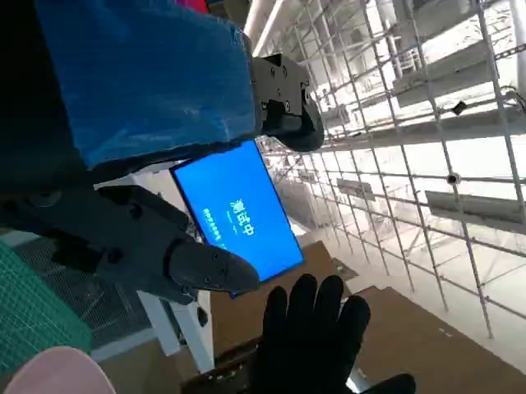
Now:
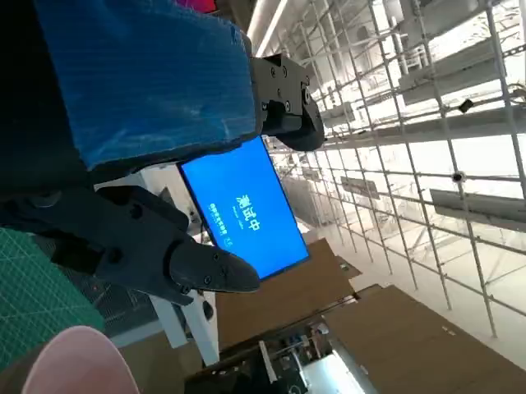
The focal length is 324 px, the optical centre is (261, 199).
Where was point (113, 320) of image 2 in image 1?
[105, 328]
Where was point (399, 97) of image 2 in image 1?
[393, 99]
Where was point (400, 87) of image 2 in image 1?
[394, 89]
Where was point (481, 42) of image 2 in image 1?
[473, 44]
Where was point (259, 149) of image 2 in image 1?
[252, 153]
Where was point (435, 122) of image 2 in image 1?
[429, 124]
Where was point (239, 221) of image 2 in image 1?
[233, 226]
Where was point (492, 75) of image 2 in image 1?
[485, 77]
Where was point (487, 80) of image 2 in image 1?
[480, 82]
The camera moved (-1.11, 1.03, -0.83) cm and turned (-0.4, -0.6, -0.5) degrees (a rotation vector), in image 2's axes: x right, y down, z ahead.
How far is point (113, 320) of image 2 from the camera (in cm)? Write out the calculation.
Match in image 1: (105, 328)
Lens distortion: small
Without the rotation = (105, 328) rotated by (0.4, 0.6, 0.5) degrees = (108, 323)
Disparity in x = 108 - 113 = -5 px, too small to triangulate
Depth by eye ≈ 152.8 cm
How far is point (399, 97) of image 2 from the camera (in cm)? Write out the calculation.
Match in image 1: (393, 99)
Lens distortion: small
Without the rotation = (393, 99) rotated by (0.4, 0.6, 0.5) degrees = (398, 97)
Disparity in x = 398 - 399 = -1 px, too small to triangulate
Depth by eye ≈ 336.6 cm
